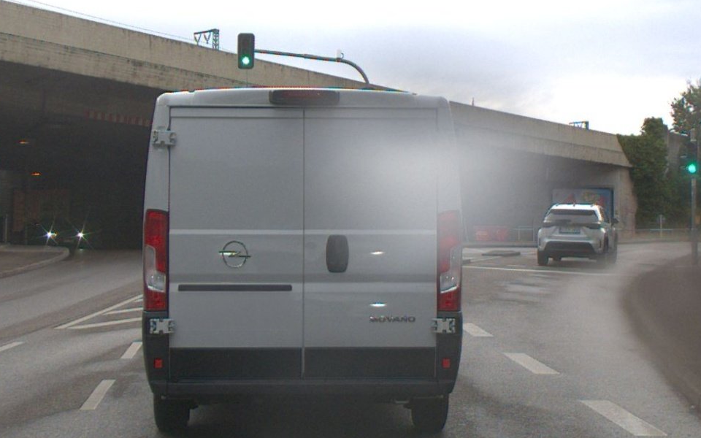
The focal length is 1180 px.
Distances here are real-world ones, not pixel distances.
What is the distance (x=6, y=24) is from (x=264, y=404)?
3041cm

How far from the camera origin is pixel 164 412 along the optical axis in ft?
23.3

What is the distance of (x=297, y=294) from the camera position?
725cm

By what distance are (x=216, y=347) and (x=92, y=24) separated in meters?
33.0

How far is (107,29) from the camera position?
39072 mm

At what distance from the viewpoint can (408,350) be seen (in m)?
7.26

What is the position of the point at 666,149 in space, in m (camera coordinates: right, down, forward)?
(19.81, -4.16, 74.10)

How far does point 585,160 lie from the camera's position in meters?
70.7

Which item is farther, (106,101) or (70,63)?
(106,101)

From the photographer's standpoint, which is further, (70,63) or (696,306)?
(70,63)

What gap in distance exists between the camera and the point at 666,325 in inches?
554

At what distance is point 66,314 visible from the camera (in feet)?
55.4

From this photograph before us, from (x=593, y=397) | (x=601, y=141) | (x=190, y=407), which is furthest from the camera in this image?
(x=601, y=141)

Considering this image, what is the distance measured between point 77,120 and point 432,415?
37.1 meters

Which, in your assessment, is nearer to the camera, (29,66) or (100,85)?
(29,66)

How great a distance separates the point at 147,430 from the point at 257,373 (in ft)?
2.40

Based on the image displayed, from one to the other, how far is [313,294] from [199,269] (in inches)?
28.2

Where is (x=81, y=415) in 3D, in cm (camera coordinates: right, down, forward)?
(-196, 136, 859)

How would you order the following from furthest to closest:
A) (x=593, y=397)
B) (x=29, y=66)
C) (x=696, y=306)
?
(x=29, y=66) > (x=696, y=306) > (x=593, y=397)

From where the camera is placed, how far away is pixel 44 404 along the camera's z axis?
917 cm

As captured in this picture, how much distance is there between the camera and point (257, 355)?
23.7 ft

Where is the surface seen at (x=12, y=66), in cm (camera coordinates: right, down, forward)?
(-1079, -466, 3750)

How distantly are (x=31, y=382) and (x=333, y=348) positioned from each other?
13.2 ft
